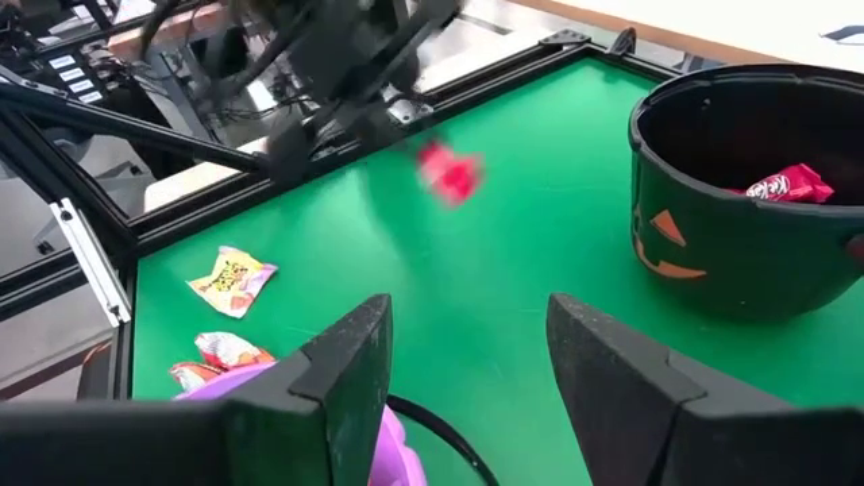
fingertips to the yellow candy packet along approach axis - 328 mm
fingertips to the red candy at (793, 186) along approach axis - 242 mm
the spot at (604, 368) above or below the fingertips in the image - below
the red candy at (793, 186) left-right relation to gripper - right
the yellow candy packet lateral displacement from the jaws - left by 228 mm
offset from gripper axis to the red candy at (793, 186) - right by 277 mm; down by 26 mm
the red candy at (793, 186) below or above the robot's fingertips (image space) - above
